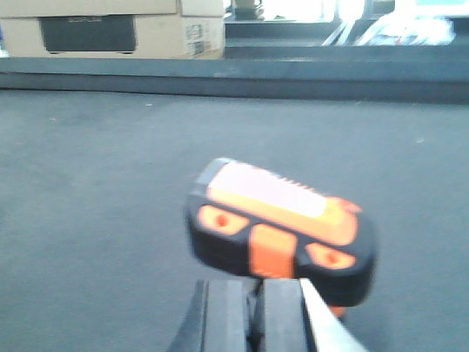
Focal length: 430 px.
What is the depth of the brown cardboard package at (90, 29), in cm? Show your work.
True size ≈ 52.0 cm
Endpoints: (3, 29), (223, 29)
Size in pixels = 223 - 3 = 220 px
Depth = focal length × true size / size in pixels = 430 × 52.0 / 220 = 101.6 cm
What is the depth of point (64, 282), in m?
0.445
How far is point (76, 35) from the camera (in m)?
0.976
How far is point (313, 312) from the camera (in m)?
0.102
